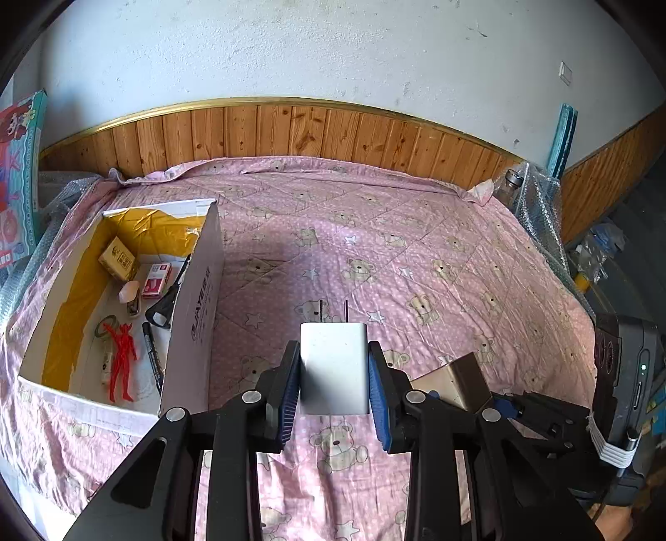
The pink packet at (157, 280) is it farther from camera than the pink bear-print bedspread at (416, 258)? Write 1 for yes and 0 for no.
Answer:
0
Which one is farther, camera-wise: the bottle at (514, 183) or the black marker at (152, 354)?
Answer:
The bottle
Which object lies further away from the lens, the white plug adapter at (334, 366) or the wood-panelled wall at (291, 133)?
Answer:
The wood-panelled wall
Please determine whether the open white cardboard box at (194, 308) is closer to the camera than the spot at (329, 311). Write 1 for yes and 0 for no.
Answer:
1
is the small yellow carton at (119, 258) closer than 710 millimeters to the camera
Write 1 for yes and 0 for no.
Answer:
1
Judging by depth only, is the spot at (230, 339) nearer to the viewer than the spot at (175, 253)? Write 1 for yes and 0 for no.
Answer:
1
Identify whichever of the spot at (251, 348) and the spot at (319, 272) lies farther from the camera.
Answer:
The spot at (319, 272)
